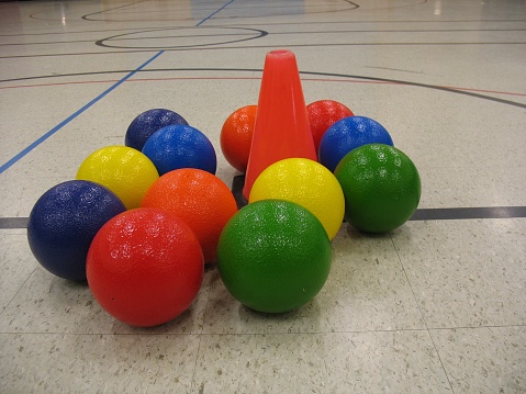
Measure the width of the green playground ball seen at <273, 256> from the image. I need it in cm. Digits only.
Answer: 16.3
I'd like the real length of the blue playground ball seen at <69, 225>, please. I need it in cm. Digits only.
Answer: 15.3
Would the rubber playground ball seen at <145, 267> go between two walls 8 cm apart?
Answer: No.
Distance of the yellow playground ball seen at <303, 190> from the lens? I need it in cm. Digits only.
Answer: 117.2
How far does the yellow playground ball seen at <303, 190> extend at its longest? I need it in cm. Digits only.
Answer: 14.8
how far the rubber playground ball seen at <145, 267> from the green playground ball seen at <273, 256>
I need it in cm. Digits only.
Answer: 18.2
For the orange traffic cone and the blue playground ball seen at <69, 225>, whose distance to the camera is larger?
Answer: orange traffic cone
